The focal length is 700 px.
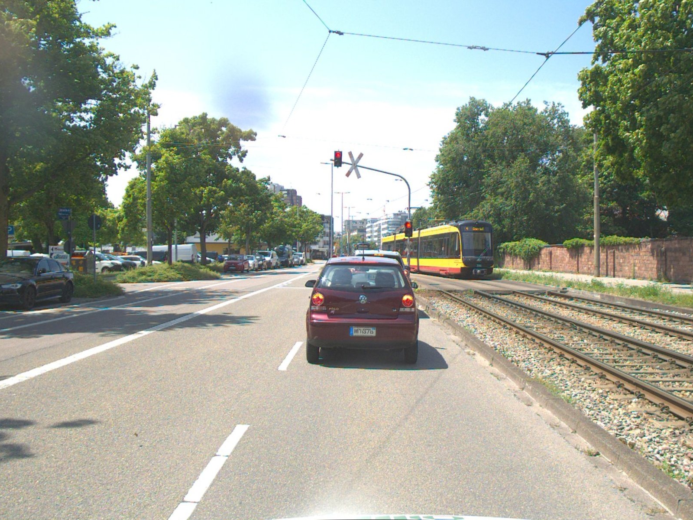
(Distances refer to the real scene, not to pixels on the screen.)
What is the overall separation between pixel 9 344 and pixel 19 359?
2.06 meters

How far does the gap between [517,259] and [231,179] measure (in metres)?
27.5

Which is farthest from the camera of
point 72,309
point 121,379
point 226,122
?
point 226,122

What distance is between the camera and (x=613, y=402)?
7.59 m

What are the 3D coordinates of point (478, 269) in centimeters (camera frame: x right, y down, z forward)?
(771, 54, 4062)

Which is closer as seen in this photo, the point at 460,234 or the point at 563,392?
the point at 563,392

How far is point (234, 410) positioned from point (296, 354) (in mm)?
3805

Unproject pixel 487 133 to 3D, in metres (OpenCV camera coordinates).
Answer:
(15.02, -12.82, 73.87)

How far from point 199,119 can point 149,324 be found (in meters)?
42.0

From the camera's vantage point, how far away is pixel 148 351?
10808 millimetres

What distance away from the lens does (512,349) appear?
11.6 m

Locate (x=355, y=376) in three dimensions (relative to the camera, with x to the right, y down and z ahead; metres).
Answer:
(0.12, 1.42, 8.91)

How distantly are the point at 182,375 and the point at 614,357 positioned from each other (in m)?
6.67

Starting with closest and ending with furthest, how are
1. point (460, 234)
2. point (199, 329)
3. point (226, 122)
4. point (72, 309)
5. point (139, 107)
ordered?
1. point (199, 329)
2. point (72, 309)
3. point (139, 107)
4. point (460, 234)
5. point (226, 122)

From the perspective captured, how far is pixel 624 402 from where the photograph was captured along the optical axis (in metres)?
7.56

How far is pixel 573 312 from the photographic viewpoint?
19.1 meters

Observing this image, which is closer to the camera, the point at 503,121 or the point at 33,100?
the point at 33,100

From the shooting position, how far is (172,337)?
41.0ft

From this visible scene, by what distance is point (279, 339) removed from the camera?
1243cm

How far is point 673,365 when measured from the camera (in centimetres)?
1035

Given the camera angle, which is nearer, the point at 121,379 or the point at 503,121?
the point at 121,379

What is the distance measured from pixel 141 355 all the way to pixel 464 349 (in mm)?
5166

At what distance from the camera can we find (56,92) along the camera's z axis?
2529 cm
